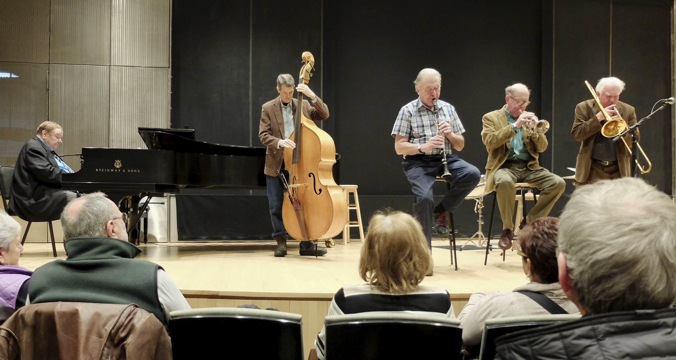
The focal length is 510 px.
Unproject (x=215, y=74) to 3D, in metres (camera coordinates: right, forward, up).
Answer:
(-1.67, 6.97, 1.44)

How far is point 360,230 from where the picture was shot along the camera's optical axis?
21.0 feet

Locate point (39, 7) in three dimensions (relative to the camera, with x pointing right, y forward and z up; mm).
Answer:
(-3824, 6566, 2204)

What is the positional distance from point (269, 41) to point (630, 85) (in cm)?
532

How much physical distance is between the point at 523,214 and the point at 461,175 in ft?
3.20

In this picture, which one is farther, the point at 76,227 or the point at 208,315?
the point at 76,227

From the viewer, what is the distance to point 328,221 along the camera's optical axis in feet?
13.8

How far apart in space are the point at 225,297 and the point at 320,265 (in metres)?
1.26

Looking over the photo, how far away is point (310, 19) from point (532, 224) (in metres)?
5.93

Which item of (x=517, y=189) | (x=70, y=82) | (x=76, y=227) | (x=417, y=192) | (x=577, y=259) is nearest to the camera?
(x=577, y=259)

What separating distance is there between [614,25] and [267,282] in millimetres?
6950

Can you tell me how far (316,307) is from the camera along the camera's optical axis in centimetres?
285

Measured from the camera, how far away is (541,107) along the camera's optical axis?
756 centimetres

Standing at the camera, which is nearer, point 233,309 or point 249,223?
point 233,309

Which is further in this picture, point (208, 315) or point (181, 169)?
point (181, 169)

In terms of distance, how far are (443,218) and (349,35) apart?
4.03m

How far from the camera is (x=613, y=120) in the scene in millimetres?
4285

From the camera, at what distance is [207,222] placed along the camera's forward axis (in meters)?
6.63

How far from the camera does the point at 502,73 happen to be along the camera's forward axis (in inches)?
298

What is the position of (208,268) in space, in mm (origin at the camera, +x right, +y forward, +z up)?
(-974, 3840, -667)

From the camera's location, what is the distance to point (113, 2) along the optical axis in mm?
6723

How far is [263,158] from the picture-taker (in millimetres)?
4977

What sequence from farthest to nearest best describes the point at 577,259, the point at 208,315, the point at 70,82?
1. the point at 70,82
2. the point at 208,315
3. the point at 577,259
